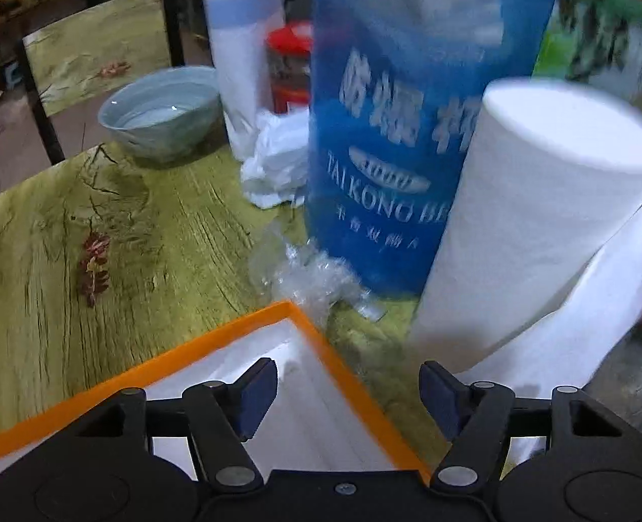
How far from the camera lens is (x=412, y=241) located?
0.180 m

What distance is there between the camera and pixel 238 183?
30.1 centimetres

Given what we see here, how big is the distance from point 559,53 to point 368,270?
207mm

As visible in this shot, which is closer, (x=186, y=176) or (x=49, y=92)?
(x=186, y=176)

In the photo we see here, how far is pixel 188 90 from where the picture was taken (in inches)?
12.92

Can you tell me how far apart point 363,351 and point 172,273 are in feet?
0.454

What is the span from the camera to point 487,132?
0.103 m

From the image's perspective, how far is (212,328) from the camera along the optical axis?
0.720ft

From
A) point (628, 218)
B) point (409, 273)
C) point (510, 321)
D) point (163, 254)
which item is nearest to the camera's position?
point (628, 218)

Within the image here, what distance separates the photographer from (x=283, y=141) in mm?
238

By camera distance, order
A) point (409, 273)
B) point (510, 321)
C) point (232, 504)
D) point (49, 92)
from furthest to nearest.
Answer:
point (49, 92), point (409, 273), point (510, 321), point (232, 504)

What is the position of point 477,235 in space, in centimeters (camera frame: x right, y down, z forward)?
(5.4, -0.9, 12.4)

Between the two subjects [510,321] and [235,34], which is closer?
[510,321]

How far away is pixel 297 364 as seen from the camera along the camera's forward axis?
7.44 inches

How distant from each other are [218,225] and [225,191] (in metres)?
0.037

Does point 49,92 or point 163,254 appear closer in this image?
point 163,254

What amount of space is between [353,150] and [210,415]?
12.5cm

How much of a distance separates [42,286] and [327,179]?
0.236m

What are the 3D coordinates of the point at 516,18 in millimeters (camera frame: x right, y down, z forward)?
(68, -88, 101)

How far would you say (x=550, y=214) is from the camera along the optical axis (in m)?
0.103

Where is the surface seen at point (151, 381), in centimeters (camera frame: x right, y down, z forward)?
(-8.8, 6.1, 17.4)

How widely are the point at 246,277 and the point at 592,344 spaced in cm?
19.9

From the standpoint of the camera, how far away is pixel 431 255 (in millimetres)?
186
